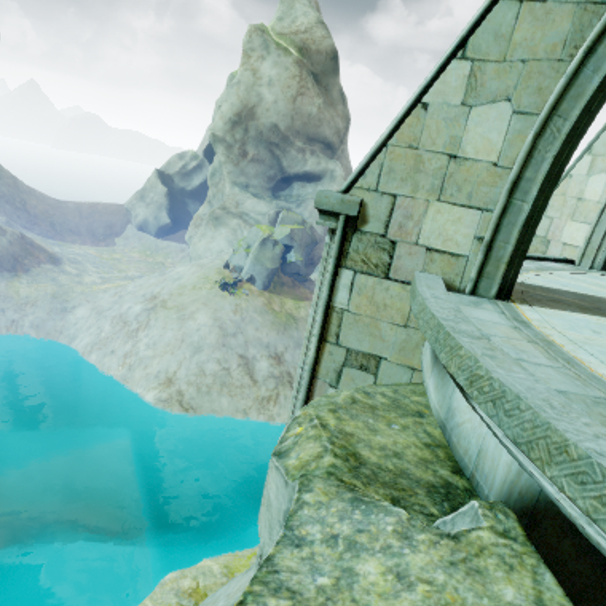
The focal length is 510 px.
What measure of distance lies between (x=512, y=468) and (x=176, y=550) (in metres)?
22.8

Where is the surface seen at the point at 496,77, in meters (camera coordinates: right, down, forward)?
(1.61, -1.90, 4.63)

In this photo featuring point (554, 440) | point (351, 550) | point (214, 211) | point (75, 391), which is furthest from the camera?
point (214, 211)

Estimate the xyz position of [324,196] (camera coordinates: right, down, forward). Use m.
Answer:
(0.19, -1.04, 5.16)

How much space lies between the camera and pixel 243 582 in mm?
6925

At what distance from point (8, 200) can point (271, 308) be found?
1548 inches

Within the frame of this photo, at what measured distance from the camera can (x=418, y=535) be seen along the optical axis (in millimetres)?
2374

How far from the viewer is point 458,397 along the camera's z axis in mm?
3450

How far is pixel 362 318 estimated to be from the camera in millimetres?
5364

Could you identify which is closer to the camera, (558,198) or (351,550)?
(351,550)

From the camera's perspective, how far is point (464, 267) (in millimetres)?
4971

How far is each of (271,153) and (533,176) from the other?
152ft

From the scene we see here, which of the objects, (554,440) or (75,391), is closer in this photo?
(554,440)

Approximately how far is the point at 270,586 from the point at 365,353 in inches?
137

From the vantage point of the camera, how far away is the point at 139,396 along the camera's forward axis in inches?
1274

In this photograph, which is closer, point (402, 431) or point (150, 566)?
point (402, 431)

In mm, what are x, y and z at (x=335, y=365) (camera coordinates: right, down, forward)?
(329, 689, 5551)

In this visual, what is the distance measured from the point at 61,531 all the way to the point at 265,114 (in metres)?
38.2

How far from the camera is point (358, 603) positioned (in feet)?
6.66

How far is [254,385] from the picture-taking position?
3419 centimetres

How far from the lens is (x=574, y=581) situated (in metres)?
2.13

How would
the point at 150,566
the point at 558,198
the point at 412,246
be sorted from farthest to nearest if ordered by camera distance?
the point at 150,566, the point at 558,198, the point at 412,246

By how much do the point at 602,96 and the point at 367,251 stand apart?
7.30 ft
